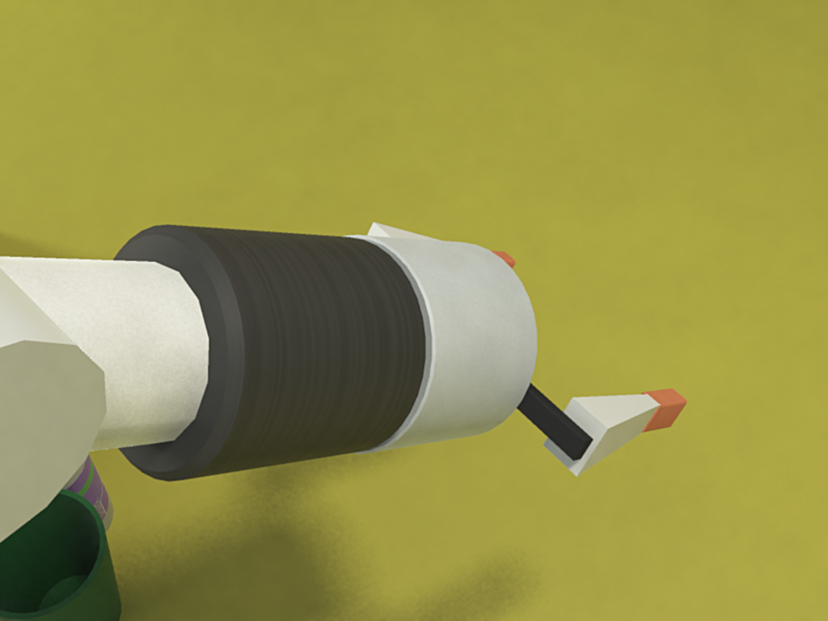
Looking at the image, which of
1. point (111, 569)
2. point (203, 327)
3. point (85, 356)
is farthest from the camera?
point (111, 569)

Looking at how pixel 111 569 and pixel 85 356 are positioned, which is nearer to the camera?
pixel 85 356

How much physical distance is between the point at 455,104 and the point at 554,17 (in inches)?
6.04

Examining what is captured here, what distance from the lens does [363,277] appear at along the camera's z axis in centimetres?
30.6

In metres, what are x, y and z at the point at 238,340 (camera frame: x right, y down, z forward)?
(-0.045, 0.008, 0.262)

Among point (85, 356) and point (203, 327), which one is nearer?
point (85, 356)

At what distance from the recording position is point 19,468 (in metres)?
0.229

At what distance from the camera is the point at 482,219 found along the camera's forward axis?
2.623 ft

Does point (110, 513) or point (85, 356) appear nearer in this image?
point (85, 356)

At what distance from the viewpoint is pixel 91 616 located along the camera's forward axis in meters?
0.553

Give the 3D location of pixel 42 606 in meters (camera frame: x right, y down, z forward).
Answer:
(-0.220, 0.176, 0.605)

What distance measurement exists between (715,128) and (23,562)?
24.87 inches

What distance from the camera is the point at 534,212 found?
806 mm

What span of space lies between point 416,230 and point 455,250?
435mm

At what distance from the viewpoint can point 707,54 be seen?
0.924 metres

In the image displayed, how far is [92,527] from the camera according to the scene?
56.2 cm

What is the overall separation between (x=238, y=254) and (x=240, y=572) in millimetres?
395

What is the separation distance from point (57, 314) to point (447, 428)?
0.488ft

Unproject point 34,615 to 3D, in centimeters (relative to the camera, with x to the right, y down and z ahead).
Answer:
(-19.0, 15.3, 51.1)

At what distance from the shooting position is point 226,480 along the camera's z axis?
66.1 centimetres

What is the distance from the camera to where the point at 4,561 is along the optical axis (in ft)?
1.850

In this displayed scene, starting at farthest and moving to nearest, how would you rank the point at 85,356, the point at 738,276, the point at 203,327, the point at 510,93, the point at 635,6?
the point at 635,6 > the point at 510,93 > the point at 738,276 > the point at 203,327 > the point at 85,356

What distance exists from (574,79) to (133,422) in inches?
28.15
